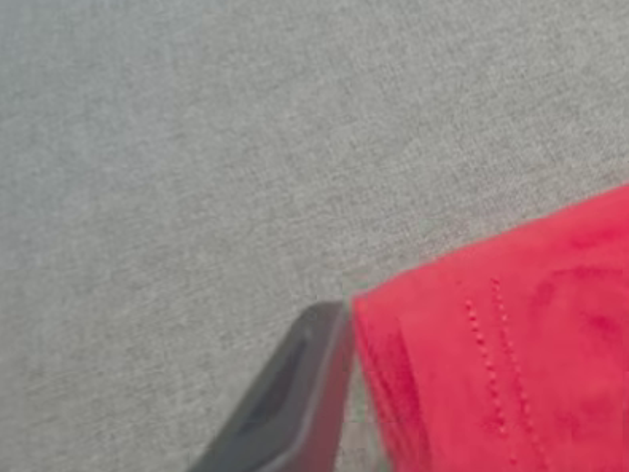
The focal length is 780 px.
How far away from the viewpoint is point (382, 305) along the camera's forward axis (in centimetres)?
14.5

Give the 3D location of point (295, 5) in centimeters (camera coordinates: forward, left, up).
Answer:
(23.5, 0.5, 6.7)

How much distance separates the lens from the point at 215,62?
227mm

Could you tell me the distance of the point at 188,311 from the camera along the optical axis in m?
0.18

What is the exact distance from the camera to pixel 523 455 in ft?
0.40

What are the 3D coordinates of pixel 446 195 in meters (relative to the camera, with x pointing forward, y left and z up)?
(0.178, -0.030, 0.009)

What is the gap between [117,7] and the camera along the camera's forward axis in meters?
0.26

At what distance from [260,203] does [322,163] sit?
0.056 ft

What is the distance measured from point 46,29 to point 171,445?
14.9cm

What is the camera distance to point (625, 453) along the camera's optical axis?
0.392 ft

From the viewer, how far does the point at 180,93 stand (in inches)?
8.77

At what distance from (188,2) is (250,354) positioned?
0.13 metres

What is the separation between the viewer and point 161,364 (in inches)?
6.87

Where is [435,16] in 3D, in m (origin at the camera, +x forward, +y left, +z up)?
(0.215, -0.033, 0.060)

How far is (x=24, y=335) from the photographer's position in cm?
18.9

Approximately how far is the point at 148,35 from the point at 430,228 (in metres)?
0.12
